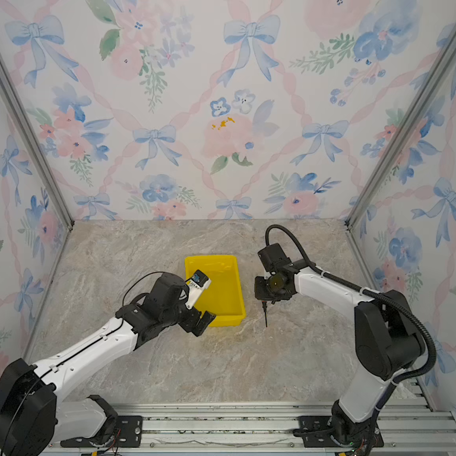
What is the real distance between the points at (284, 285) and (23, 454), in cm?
58.6
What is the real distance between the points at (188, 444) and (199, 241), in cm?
68.0
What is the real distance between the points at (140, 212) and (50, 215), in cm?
34.2
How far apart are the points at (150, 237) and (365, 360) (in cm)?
84.5
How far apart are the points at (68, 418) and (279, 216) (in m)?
1.032
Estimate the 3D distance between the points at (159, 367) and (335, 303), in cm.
52.7
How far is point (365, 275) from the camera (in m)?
1.079
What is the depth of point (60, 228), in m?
1.219
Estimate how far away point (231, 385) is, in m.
0.830
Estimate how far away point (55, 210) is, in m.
1.168
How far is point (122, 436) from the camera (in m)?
0.747
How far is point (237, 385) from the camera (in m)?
0.829
